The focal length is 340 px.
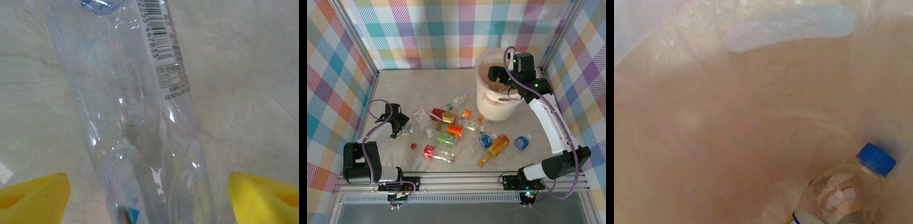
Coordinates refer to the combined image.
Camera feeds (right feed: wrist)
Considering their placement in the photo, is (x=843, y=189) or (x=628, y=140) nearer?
(x=628, y=140)

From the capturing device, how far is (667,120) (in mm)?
231

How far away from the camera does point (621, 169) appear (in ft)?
0.661

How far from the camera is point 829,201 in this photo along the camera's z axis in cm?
31.5

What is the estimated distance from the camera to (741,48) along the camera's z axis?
0.242 meters

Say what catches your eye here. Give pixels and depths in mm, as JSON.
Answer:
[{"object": "bin", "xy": [652, 171], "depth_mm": 235}]

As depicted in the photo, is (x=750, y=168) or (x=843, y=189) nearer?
(x=843, y=189)

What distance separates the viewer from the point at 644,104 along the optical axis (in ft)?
0.681

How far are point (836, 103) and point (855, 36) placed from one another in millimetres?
73

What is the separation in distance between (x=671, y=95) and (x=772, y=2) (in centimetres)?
8.8

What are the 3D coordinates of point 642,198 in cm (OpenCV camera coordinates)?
(-8.4, 6.0, 22.7)

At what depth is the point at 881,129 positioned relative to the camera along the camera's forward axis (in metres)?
0.300

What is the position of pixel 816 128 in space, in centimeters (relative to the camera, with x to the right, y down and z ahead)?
(4.9, 1.6, 33.4)

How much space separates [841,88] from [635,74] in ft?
0.532

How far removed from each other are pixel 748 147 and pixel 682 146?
0.091m

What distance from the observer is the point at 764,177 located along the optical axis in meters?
0.394

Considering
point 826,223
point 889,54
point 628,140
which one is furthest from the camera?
point 826,223

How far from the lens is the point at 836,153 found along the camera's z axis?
0.353m
